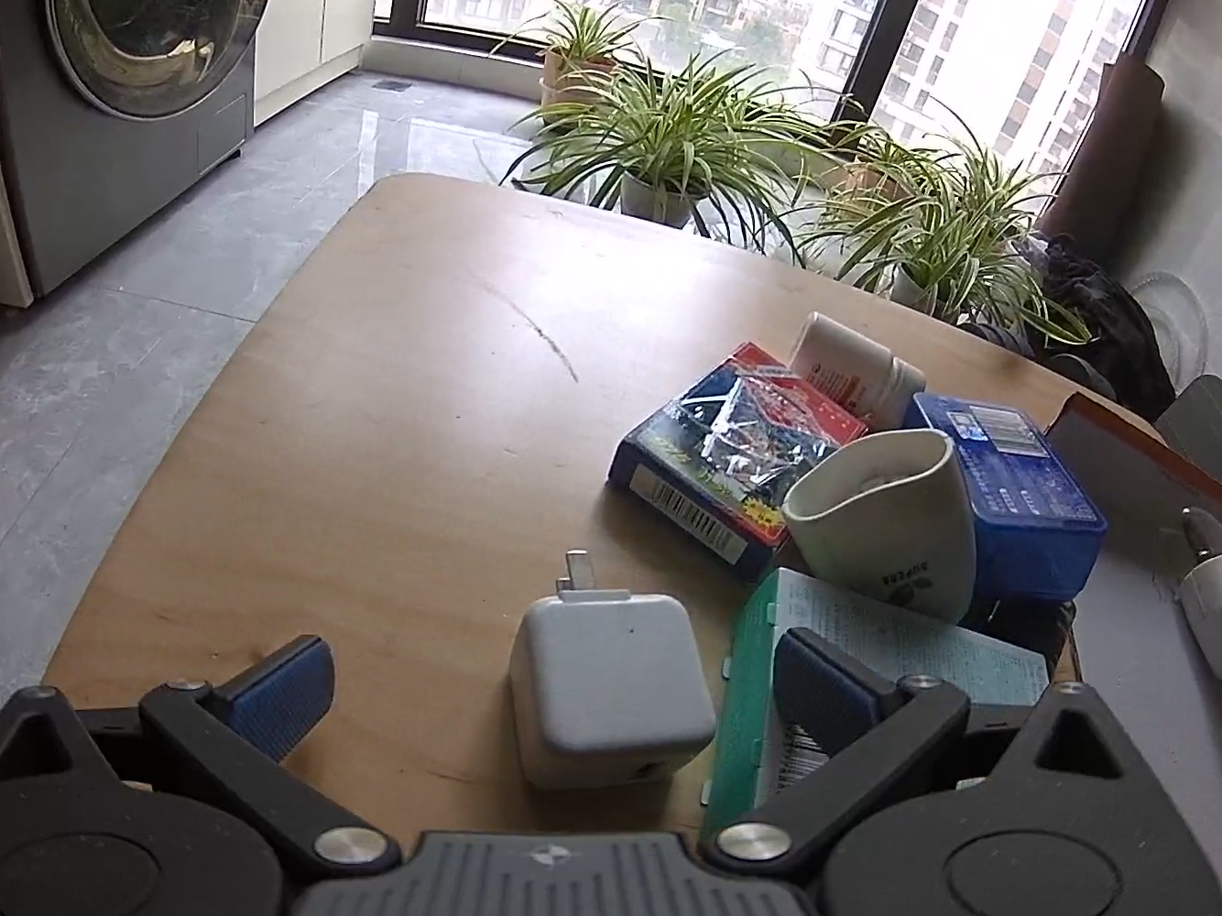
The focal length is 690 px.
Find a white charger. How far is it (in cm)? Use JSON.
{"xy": [612, 701], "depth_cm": 14.1}
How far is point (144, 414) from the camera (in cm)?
66.7
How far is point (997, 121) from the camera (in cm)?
137.5
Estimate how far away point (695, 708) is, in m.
0.145
